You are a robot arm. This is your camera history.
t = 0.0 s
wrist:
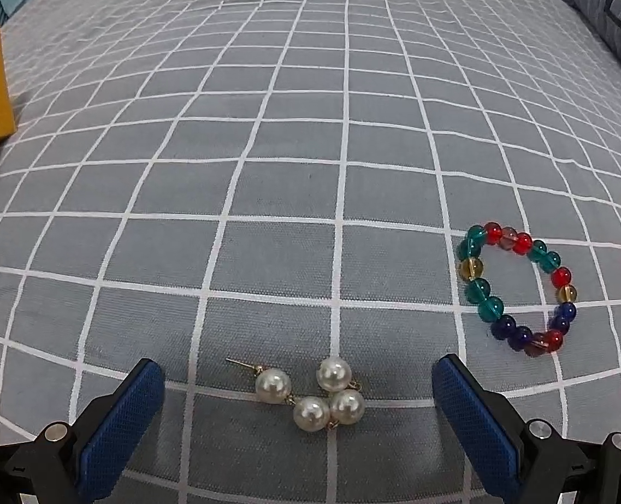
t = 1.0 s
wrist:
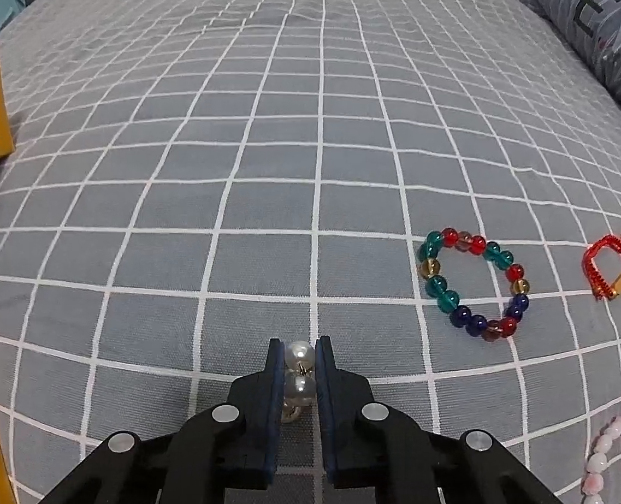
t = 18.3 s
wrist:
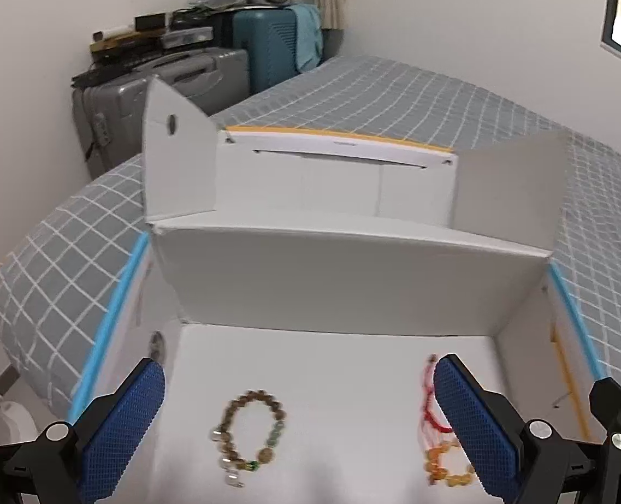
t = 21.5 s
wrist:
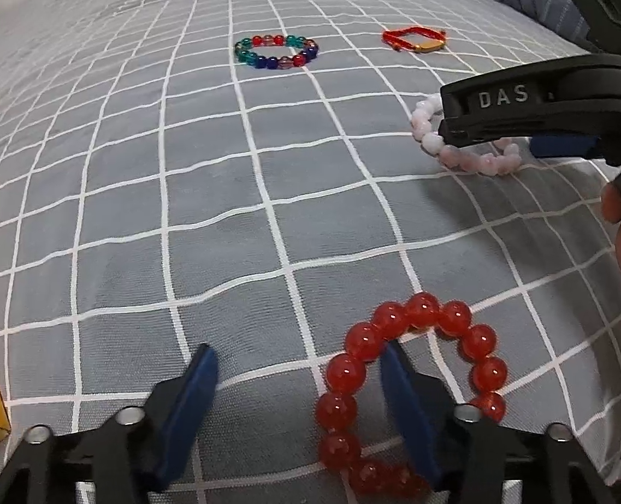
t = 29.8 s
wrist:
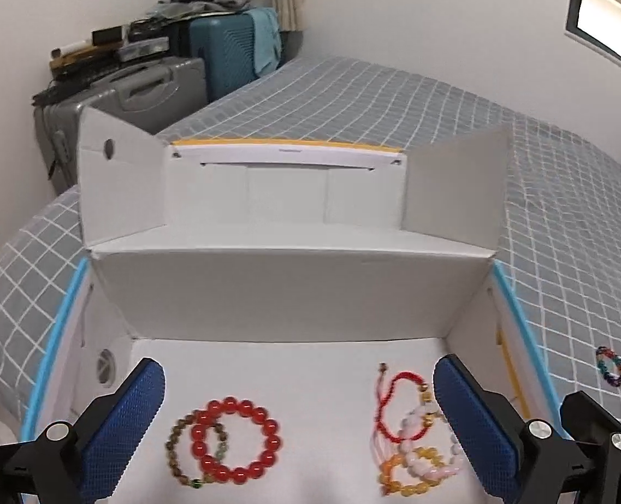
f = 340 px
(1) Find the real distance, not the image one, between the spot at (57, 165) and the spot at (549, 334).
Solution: Roughly 100.6 centimeters
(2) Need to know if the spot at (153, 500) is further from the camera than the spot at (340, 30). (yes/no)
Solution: No
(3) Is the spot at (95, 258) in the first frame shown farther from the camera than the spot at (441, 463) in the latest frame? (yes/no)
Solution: No
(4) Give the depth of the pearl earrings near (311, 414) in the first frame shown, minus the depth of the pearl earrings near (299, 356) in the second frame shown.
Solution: -2.1 centimeters
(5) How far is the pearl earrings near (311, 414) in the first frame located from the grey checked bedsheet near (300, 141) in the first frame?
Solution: Roughly 13.0 centimeters
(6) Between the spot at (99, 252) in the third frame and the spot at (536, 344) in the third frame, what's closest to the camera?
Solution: The spot at (536, 344) in the third frame
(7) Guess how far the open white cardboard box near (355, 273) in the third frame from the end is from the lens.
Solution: Roughly 25.4 centimeters
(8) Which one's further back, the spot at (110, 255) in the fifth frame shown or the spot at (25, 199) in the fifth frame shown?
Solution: The spot at (25, 199) in the fifth frame shown
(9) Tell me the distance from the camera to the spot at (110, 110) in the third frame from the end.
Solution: Roughly 56.6 centimeters
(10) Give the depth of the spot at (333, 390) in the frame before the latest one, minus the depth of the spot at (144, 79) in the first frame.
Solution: -11.0 centimeters
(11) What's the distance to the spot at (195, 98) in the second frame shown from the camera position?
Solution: Roughly 23.9 centimeters
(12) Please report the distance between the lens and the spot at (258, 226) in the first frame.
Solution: Roughly 13.9 centimeters
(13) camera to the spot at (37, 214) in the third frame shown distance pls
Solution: Roughly 66.5 centimeters
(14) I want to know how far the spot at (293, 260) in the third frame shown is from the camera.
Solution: Roughly 24.6 centimeters
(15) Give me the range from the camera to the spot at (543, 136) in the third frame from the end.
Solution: Roughly 25.5 centimeters
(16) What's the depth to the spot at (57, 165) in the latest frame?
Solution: Roughly 62.1 centimeters
